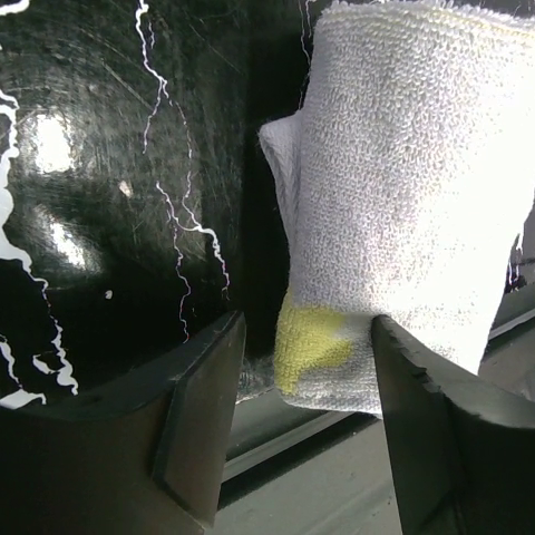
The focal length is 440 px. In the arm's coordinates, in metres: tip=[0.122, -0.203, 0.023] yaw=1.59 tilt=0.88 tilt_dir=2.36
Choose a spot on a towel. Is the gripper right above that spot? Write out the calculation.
Towel: at (407, 164)
Where the gripper would land: (305, 327)
Gap right in the image ≈ 0.011 m
Gap up in the image ≈ 0.056 m
Image right, in the arm's axes = (cos(yaw), sin(yaw)) = (cos(1.59), sin(1.59)) = (-0.019, 1.000)
Image up, in the arm's axes = (-sin(yaw), cos(yaw)) = (-1.000, -0.019)
Move = gap right × image right + gap up × image up = 0.011 × (-0.019, 1.000) + 0.056 × (-1.000, -0.019) = (-0.056, 0.010) m
New position = tip + move = (0.122, -0.203) + (-0.056, 0.010) = (0.066, -0.193) m
Distance to move = √((-0.056)² + 0.010²) = 0.057 m
Lined up (within 0.02 m)? 0.057 ≥ 0.02, so no
